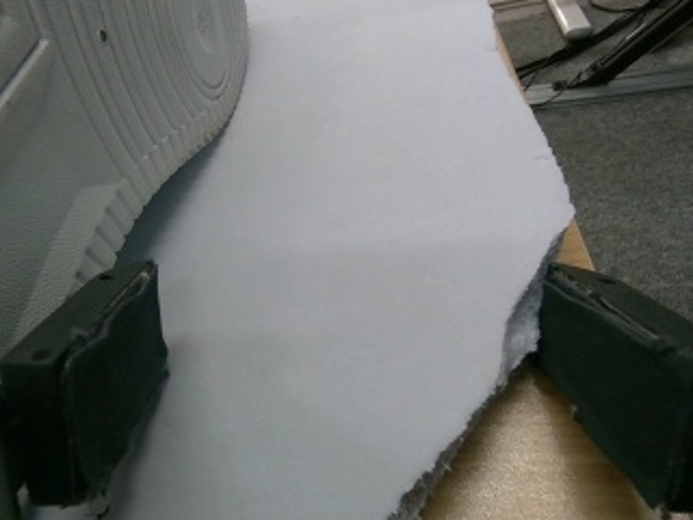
Q: depth of pixel column 137, row 382
A: About 0.08m
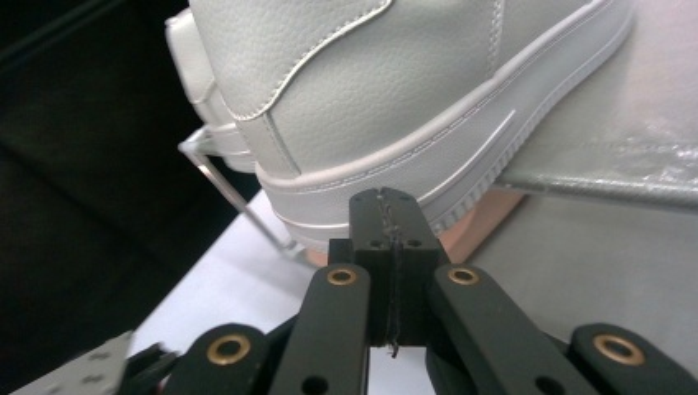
Q: depth of pixel column 32, row 33
A: About 0.94m
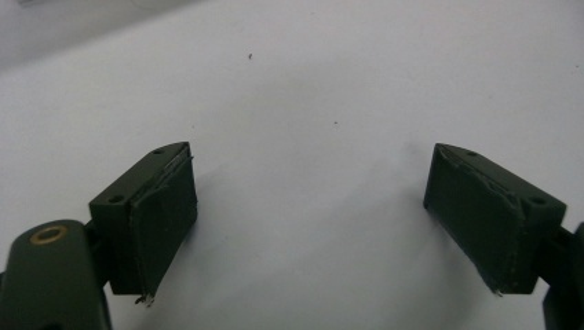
Q: depth of pixel column 373, row 176
A: About 0.11m
